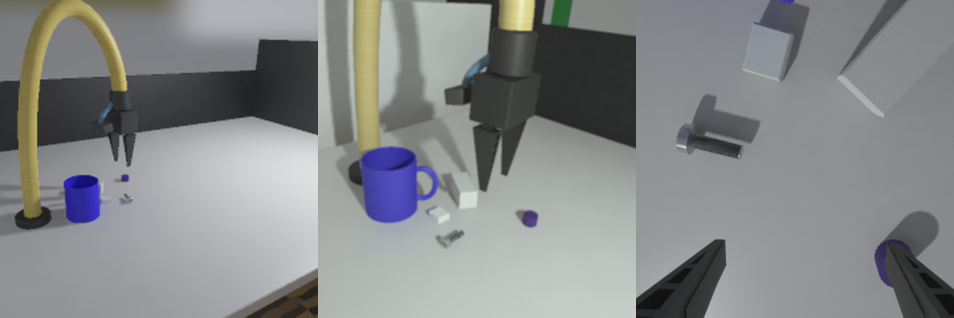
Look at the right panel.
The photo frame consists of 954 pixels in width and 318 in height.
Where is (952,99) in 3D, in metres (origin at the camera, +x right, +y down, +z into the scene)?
(0.099, -0.037, 0.194)

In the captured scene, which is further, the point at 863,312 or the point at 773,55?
the point at 863,312

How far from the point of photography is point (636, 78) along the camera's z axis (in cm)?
21.0

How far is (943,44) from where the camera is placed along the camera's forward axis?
0.156 metres

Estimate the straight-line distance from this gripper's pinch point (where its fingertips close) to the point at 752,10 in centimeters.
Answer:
14.9

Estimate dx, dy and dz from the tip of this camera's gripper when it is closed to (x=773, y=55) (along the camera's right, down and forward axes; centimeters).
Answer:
(-1.7, -9.8, 6.2)

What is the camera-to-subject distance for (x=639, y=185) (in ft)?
0.738

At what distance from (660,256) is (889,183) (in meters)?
0.171

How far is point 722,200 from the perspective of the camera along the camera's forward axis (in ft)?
0.727

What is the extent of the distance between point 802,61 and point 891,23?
6.0 cm

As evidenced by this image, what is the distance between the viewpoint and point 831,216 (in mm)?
217

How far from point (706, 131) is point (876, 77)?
0.378 feet

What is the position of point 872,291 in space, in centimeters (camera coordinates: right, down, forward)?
(5.6, 9.6, 22.6)

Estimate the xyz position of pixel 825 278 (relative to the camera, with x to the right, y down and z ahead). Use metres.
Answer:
(0.022, 0.086, 0.227)

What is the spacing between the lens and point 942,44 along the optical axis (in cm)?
15.6

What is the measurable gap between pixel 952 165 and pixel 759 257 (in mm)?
147

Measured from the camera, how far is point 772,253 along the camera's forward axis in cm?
22.7

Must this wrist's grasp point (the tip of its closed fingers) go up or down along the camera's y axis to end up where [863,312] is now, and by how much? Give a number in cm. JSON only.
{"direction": "down", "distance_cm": 7.5}

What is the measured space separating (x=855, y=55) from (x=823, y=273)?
0.151 meters

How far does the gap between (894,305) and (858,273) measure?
36 mm

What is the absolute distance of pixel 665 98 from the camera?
210 mm

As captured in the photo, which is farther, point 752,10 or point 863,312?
point 863,312

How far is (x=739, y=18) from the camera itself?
19.6 cm
